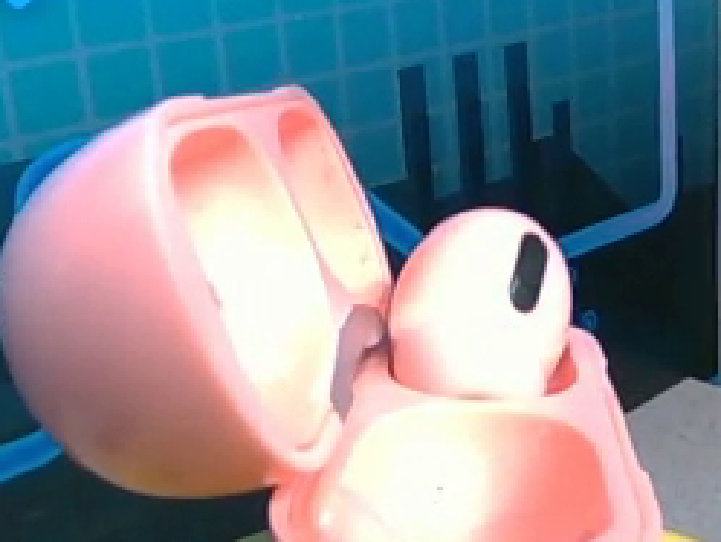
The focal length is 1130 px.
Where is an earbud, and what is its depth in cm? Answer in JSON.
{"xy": [482, 302], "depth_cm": 8.4}
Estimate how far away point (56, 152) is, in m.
0.535
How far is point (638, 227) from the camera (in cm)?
83.0
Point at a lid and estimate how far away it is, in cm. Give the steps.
Location: (186, 355)
Edge pixels: (135, 120), (257, 486)
Apparent span = sqrt((257 - 135)**2 + (486 - 120)**2) = 386 px
Physical span ~ 2.2 cm
Depth = focal length * physical span / apparent span = 1130 * 2.2 / 386 = 6.4 cm
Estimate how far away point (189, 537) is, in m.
0.615
